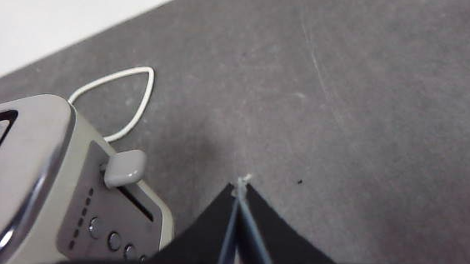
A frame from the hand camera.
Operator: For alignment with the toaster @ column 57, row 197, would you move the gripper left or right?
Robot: left
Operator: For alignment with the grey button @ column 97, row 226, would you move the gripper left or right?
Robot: left
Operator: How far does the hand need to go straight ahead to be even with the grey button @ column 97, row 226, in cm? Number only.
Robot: 9.6
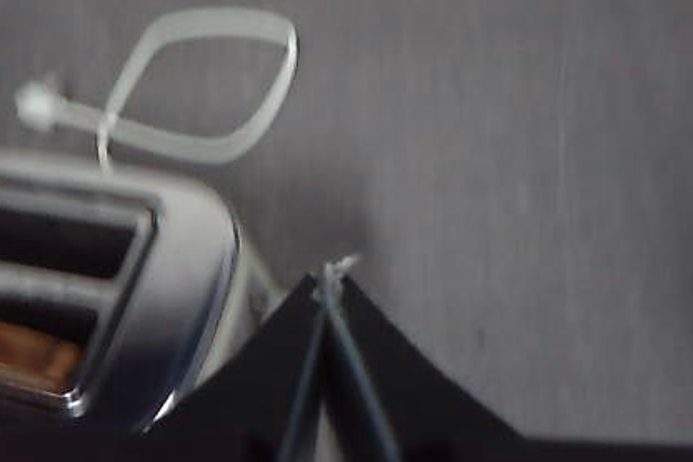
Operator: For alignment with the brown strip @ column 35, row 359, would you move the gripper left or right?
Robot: left
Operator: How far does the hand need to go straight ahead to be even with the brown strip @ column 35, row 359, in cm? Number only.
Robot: 19.3
